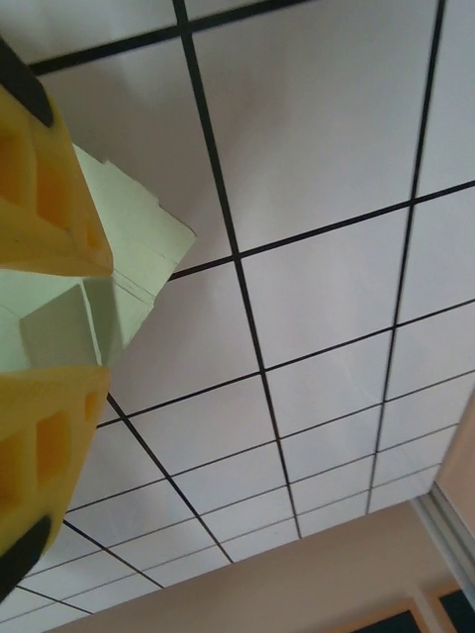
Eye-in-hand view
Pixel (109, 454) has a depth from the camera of 292 mm.
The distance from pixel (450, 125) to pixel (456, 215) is 57 mm.
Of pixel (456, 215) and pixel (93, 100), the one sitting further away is pixel (456, 215).
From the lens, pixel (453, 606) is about 520 mm away.
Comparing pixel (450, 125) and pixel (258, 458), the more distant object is pixel (258, 458).
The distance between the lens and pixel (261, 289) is 223 mm.
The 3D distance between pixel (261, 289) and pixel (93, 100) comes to 123 mm.
